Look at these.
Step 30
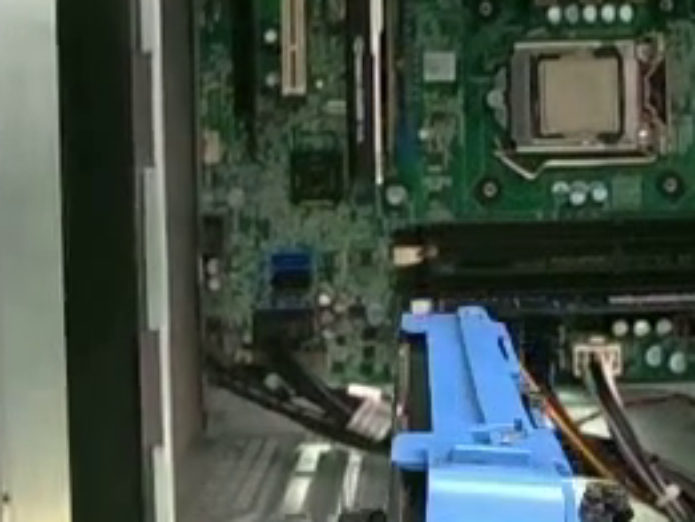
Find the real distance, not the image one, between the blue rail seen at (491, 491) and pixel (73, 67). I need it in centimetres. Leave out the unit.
19.2

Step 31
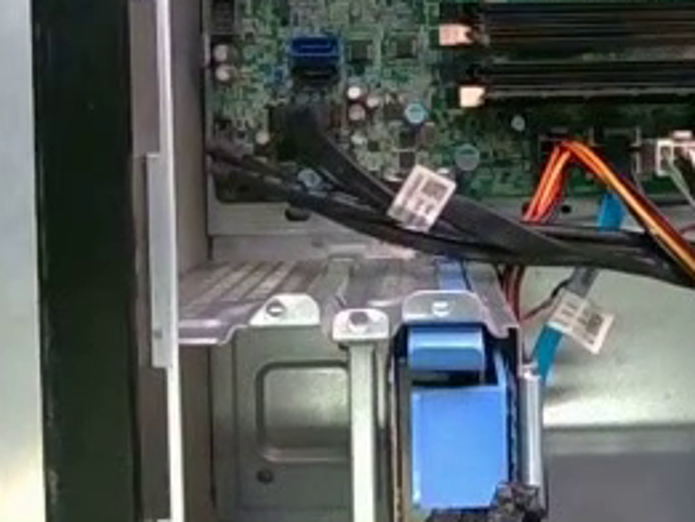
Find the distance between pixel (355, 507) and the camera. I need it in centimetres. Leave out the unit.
23.9

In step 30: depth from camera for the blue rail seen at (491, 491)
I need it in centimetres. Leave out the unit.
13.1

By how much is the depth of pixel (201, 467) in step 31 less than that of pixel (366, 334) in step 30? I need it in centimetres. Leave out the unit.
7.6

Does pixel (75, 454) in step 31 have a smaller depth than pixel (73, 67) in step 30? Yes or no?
yes

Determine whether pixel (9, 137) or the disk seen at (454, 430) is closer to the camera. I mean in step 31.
disk seen at (454, 430)

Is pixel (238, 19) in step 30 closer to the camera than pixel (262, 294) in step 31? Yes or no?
no

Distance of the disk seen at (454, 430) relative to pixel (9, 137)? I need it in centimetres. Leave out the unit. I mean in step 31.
23.1

